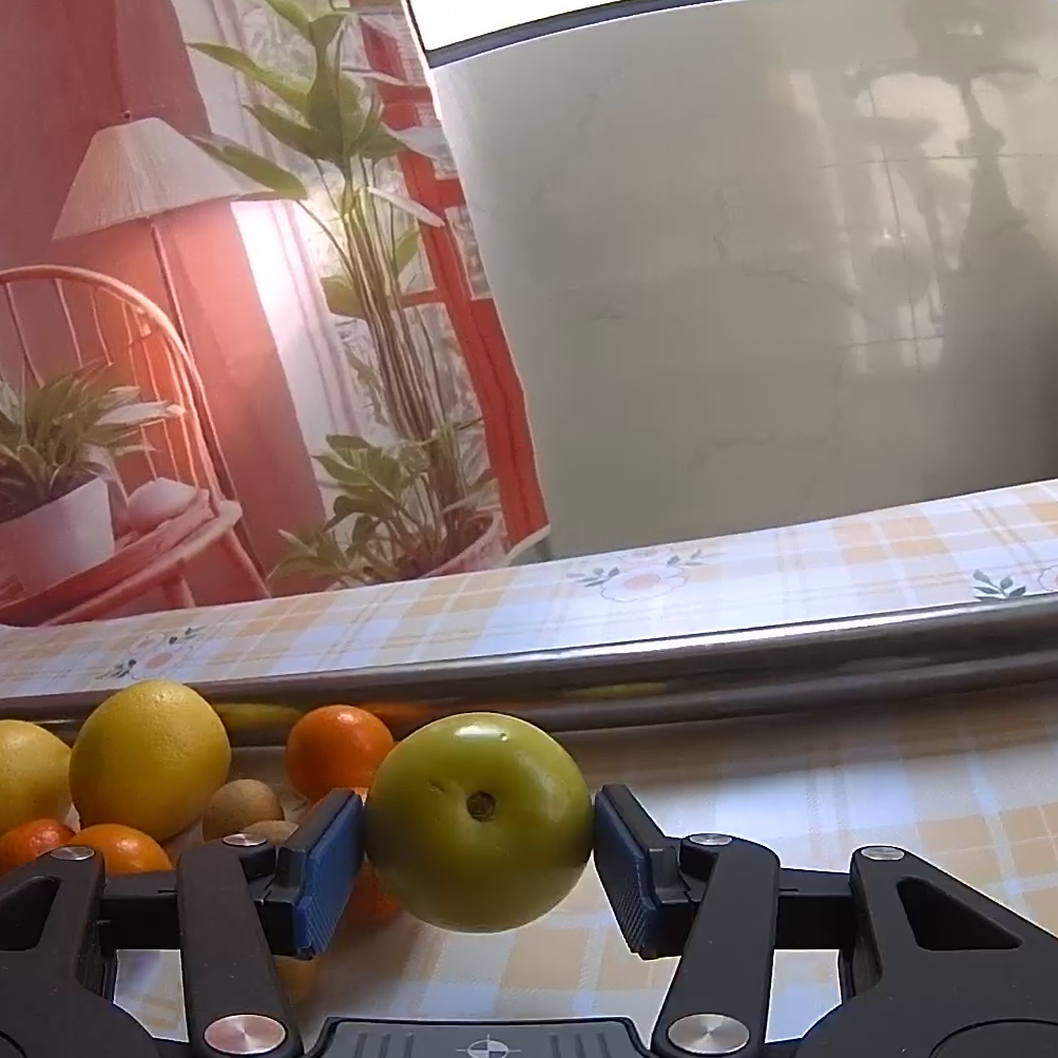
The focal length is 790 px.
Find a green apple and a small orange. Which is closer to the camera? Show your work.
Green apple: pixel (476, 816), depth ≈ 12.8 cm
Small orange: pixel (335, 746), depth ≈ 24.2 cm
Depths: 12.8 < 24.2
Answer: green apple
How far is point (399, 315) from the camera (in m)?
1.001
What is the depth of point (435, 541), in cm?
109.4
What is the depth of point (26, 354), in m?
0.680
